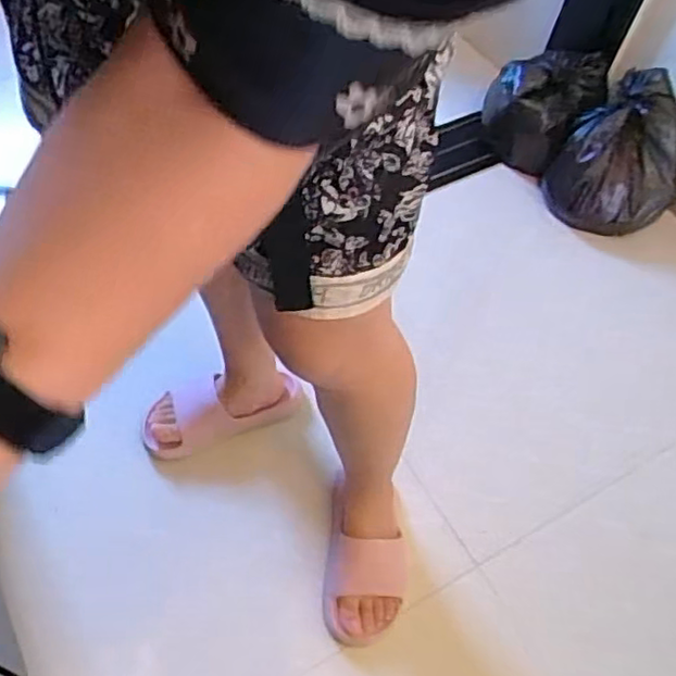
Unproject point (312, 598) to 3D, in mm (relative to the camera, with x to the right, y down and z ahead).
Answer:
(-37, 367, 990)

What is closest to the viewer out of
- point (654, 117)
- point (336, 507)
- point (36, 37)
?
point (36, 37)

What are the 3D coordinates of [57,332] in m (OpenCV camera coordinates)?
(-0.100, -0.002, 0.243)

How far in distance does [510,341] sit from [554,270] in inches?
6.71

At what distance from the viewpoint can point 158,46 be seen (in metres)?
0.236

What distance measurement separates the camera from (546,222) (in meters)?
1.489

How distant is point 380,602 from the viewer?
913 mm

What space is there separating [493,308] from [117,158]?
135.3cm

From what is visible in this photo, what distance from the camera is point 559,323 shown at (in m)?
1.442

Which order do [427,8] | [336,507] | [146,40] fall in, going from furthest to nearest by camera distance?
[336,507]
[146,40]
[427,8]

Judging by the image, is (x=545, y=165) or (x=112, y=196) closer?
(x=112, y=196)

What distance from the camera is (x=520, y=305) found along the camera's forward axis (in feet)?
4.920

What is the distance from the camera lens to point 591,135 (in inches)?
55.33

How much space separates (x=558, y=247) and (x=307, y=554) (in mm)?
839

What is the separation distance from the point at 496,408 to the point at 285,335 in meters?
0.929

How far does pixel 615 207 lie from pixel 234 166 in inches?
51.51

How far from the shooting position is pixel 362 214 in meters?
0.514

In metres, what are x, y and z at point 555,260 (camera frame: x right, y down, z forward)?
(0.442, -0.158, 1.474)

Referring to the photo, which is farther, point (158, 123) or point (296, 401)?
point (296, 401)

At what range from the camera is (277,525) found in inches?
40.36

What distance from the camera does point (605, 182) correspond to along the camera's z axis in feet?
4.643

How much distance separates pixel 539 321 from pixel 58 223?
1.325 meters

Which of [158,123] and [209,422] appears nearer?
[158,123]
